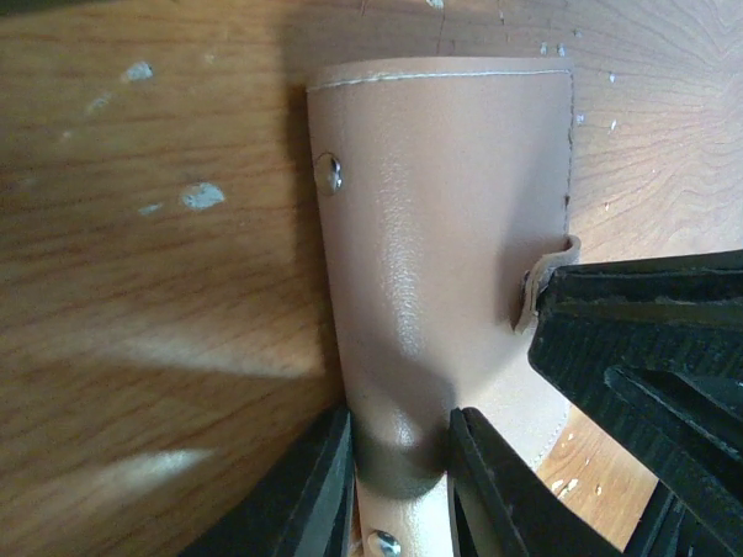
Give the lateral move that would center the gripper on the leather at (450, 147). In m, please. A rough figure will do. right: 0.01 m
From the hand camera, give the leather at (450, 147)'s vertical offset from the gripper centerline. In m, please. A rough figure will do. up: 0.05 m
